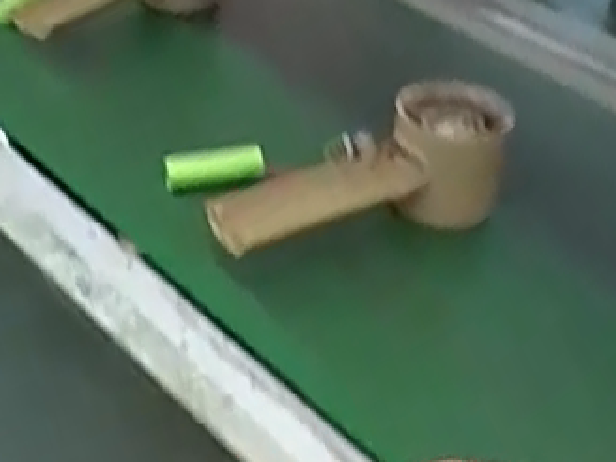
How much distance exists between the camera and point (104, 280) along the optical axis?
529 mm

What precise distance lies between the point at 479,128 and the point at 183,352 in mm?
192

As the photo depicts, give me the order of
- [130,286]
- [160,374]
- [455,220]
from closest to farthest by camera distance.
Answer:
[160,374]
[130,286]
[455,220]

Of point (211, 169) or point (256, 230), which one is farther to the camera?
point (211, 169)

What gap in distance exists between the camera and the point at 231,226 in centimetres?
54.9

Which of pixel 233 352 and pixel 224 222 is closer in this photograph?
pixel 233 352

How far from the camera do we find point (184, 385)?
47.4 cm

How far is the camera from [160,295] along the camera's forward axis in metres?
0.521

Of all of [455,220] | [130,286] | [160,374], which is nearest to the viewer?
[160,374]

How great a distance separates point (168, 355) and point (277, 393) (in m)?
0.051

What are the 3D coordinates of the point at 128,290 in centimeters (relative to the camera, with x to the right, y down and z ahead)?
(-8.0, 2.6, 52.5)

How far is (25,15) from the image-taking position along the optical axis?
2.338 ft

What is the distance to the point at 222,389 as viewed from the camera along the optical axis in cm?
46.8

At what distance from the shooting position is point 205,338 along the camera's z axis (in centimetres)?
49.7

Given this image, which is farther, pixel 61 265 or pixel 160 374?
pixel 61 265

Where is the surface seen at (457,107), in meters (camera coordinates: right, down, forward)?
(0.074, -0.061, 0.583)

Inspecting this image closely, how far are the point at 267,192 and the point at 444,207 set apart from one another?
0.088m

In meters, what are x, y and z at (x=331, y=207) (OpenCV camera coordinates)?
(0.011, -0.011, 0.547)

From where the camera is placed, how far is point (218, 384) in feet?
1.558

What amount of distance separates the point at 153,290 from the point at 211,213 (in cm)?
4.5

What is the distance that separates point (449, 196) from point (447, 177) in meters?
0.011

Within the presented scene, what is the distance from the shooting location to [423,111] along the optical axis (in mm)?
579

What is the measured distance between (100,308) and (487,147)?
0.203 meters
